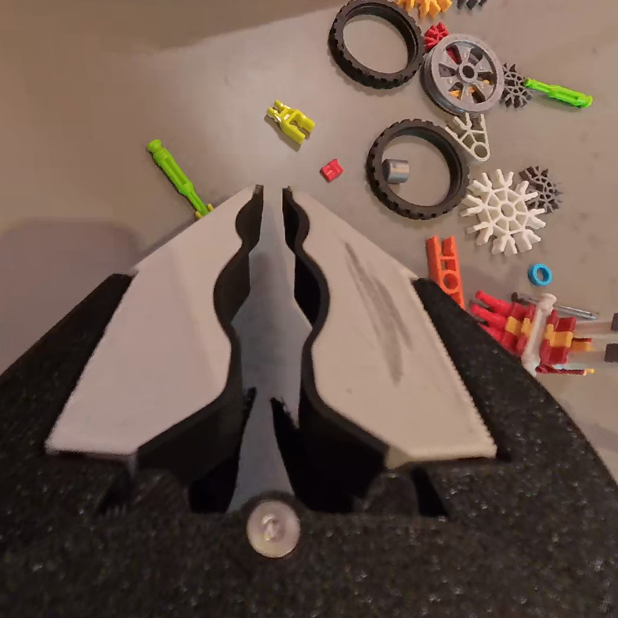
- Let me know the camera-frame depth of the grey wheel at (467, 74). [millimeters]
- 202 millimeters
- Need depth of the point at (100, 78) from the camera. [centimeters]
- 16.1 centimeters
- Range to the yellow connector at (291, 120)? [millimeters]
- 177 millimeters
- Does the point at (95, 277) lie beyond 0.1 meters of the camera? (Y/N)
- Y
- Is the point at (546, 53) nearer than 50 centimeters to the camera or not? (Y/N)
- Y
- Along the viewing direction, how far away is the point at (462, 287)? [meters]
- 0.194 meters
